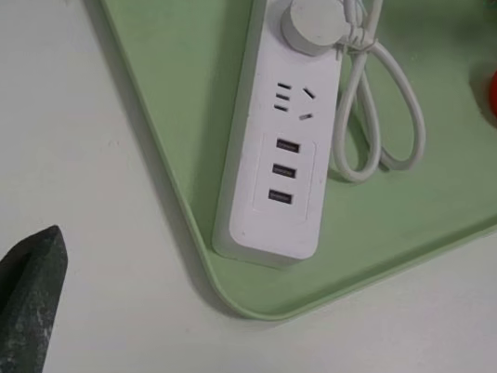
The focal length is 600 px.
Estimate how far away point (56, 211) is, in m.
0.300
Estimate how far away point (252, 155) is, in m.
0.301
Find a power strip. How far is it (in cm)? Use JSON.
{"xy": [280, 139], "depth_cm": 30.7}
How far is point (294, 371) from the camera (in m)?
0.327
